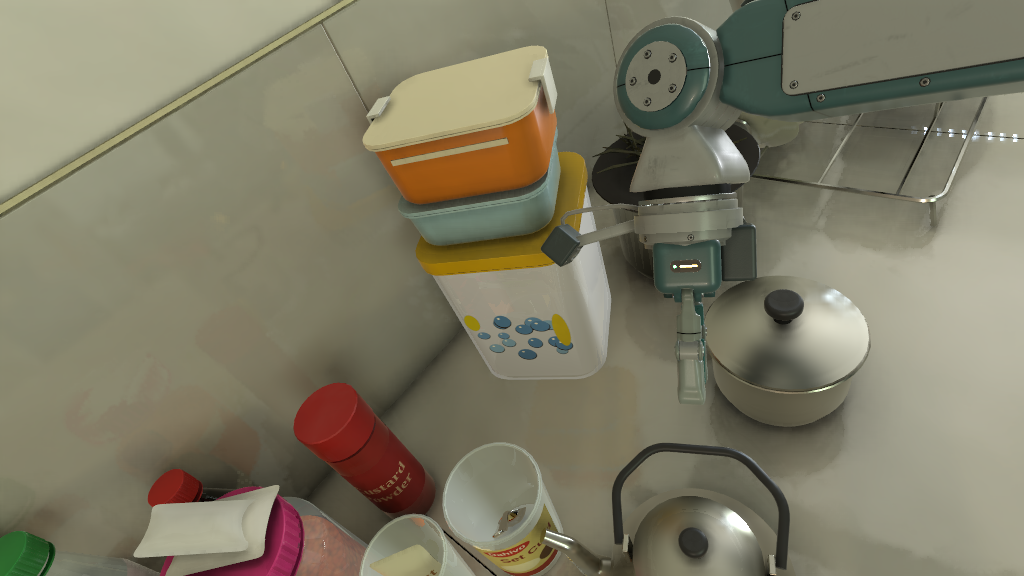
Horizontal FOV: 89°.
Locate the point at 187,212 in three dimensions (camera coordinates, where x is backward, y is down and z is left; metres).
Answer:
(-0.414, -0.060, 0.257)

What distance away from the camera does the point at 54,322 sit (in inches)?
14.61

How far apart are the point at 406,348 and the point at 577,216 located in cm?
28.3

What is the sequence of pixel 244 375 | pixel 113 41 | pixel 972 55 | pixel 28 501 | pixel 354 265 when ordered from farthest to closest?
pixel 354 265 > pixel 244 375 > pixel 28 501 > pixel 113 41 > pixel 972 55

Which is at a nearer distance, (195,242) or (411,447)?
(195,242)

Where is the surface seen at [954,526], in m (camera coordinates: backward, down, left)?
(-0.393, 0.179, -0.333)

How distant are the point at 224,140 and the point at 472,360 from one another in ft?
1.19

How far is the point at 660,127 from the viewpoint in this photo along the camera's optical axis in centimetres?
32.6

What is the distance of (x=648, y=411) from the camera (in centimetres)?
53.3

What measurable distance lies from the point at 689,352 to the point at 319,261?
0.36m

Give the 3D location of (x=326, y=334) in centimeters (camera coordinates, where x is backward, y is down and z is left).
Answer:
(-54.2, 4.8, 19.2)

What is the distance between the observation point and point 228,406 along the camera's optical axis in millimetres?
485

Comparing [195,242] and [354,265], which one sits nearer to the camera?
[195,242]

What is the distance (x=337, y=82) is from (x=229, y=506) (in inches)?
14.11

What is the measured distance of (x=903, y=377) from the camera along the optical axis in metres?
0.48

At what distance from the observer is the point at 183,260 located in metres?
0.42

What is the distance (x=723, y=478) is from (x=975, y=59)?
359 mm

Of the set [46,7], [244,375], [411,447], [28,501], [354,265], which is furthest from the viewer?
[411,447]

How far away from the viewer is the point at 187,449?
468 mm

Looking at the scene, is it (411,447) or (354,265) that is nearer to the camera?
(354,265)

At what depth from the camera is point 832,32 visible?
0.862 ft

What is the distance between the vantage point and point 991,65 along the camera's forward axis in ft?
0.74

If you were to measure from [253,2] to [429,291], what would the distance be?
33.5 cm
